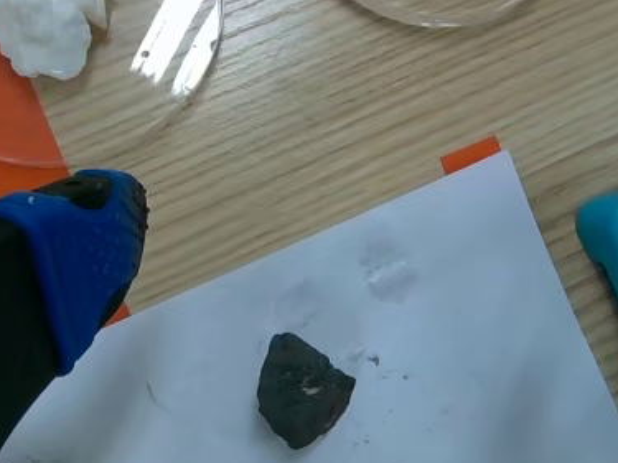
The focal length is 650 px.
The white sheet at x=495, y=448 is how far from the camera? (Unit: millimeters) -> about 185 mm
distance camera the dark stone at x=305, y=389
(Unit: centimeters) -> about 17 cm
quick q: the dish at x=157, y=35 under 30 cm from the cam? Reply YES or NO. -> YES
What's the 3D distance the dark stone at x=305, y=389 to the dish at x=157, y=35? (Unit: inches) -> about 4 in
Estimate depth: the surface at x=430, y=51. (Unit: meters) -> about 0.19 m
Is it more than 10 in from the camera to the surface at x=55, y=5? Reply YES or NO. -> NO
